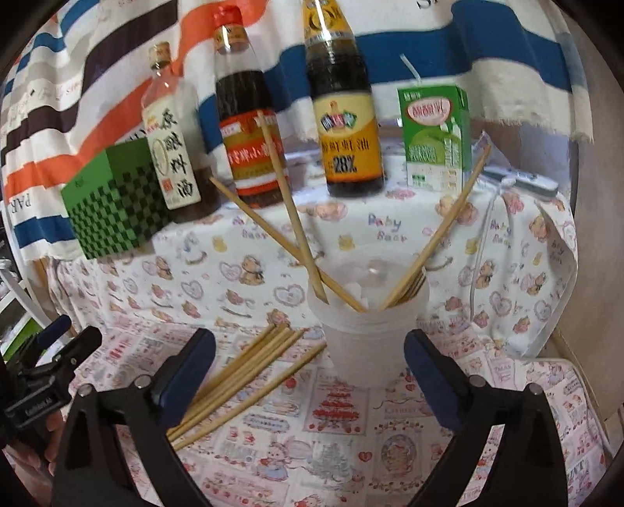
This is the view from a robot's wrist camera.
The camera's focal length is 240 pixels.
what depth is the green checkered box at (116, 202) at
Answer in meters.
approx. 0.205 m
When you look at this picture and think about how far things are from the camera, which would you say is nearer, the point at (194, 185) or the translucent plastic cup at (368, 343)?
the translucent plastic cup at (368, 343)
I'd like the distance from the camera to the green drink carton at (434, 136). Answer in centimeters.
approx. 18.0 cm
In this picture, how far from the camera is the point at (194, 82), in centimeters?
approx. 20.3 cm
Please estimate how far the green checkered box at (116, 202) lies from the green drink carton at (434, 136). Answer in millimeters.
approx. 348 mm
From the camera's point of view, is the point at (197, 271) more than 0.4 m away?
no
